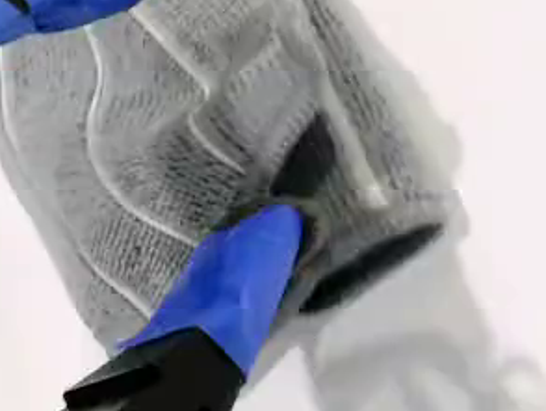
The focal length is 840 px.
Operator: Give the depth of pixel (392, 58) relative to the camera.
Robot: Depth: 18.9 cm.
Operator: How far is pixel (4, 408) beyond pixel (532, 348) as seen from the camera?
Robot: About 9.6 cm further away.
Operator: I'd like to know the distance between pixel (4, 408) and pixel (416, 30).
Robot: It's about 17.8 cm.
Operator: How far off is pixel (41, 343) from whoever took this picture?
Robot: It's about 26.2 cm away.
Operator: Depth estimate for pixel (416, 30), please.
Robot: The depth is 18.4 cm.
Operator: Could you tell me how far apart pixel (41, 343) and pixel (385, 287) really are?
Robot: 11.5 cm
Operator: So how far away from us is pixel (480, 359) in this picture?
Robot: Pixel (480, 359) sits about 18.7 cm away.
